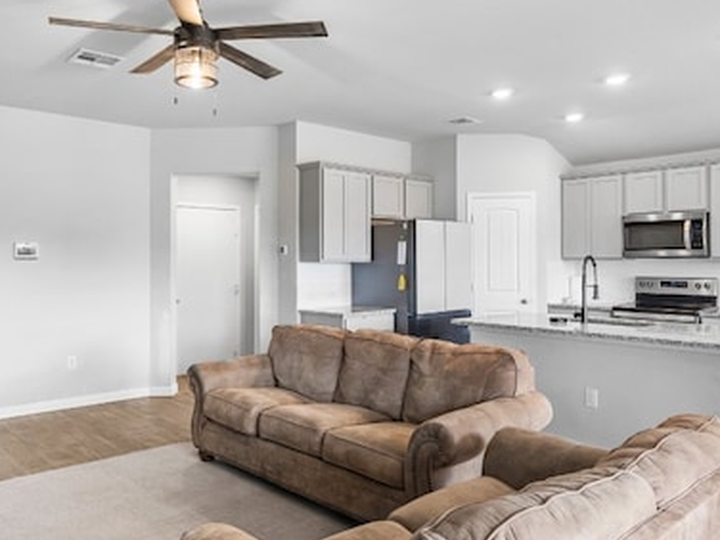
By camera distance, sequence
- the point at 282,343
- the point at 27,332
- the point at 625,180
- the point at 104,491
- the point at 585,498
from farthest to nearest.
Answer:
the point at 625,180, the point at 27,332, the point at 282,343, the point at 104,491, the point at 585,498

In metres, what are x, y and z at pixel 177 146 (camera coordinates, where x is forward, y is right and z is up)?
(6.02, -1.78, 1.20)

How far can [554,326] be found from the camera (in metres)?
4.32

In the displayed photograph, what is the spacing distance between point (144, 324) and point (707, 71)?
5134 millimetres

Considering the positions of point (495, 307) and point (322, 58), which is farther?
point (495, 307)

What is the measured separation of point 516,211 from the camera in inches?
253

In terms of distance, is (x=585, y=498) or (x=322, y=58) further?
(x=322, y=58)

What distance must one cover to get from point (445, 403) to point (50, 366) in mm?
3861

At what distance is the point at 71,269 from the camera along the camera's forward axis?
5.62 meters

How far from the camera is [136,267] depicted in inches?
237

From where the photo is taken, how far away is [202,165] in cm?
604

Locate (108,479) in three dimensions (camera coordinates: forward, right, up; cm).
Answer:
(376, -152, -126)

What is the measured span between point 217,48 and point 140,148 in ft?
11.0

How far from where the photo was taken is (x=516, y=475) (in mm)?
2440

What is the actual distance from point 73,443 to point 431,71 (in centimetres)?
369

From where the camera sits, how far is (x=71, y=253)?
5.62 m

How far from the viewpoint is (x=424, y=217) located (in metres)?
6.53

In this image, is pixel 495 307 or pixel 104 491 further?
pixel 495 307

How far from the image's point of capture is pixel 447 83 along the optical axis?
183 inches

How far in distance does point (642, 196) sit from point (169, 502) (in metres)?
5.19

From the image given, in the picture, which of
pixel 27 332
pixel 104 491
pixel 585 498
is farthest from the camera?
pixel 27 332

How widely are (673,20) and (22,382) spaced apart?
5471 millimetres

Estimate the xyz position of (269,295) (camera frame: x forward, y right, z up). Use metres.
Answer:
(6.04, -0.88, -0.25)
